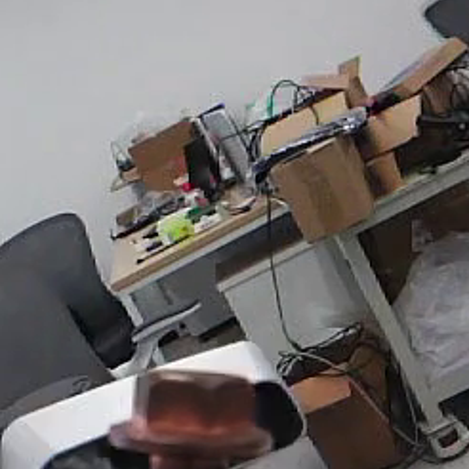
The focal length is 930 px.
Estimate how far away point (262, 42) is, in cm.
360.9
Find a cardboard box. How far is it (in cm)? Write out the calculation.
Location: (328, 193)
Opposite edges: (307, 150), (347, 226)
Span in pixels = sqrt((347 - 307)^2 + (226 - 150)^2) = 86 px
Actual span ≈ 20.4 cm
Depth = focal length * actual span / span in pixels = 930 * 20.4 / 86 = 220.6 cm
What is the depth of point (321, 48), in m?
3.62
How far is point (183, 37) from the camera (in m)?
3.59
